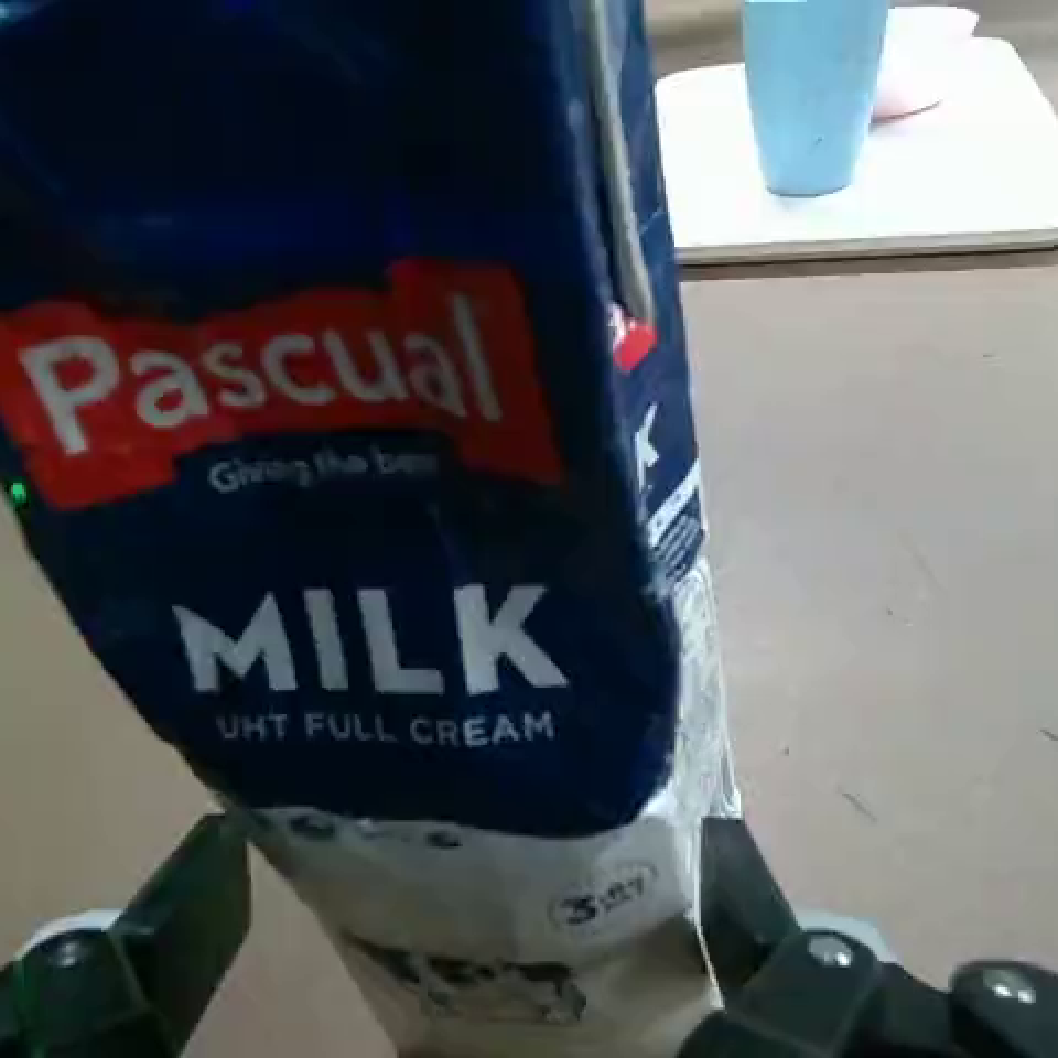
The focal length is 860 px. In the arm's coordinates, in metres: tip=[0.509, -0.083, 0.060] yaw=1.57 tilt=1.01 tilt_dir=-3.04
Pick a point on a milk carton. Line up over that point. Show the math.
Milk carton: at (371, 486)
Spot straight below the gripper: (534, 975)
Error right in the image ≈ 0.009 m, after correcting for the viewing angle (in raw pixels, the point is left of the landing spot)
Error up in the image ≈ -0.021 m, after correcting for the viewing angle (in raw pixels, the point is above the landing spot)
Image right, in the arm's axes = (cos(yaw), sin(yaw)) = (cos(1.57), sin(1.57)) = (0.001, 1.000)
Image up, in the arm's axes = (-sin(yaw), cos(yaw)) = (-1.000, 0.001)
Move = error right × image right + error up × image up = 0.009 × (0.001, 1.000) + (-0.021) × (-1.000, 0.001) = (0.021, 0.009) m
New position = tip + move = (0.509, -0.083) + (0.021, 0.009) = (0.530, -0.074) m
Distance to move = √(0.021² + 0.009²) = 0.023 m
Lined up before the move (within 0.02 m)? 0.023 ≥ 0.02, so no
